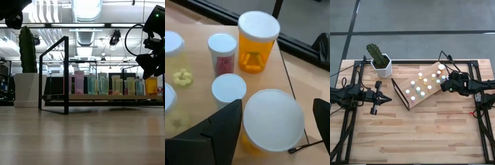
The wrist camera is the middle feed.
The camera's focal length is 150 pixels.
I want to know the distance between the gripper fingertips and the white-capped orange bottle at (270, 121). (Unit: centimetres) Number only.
1.4

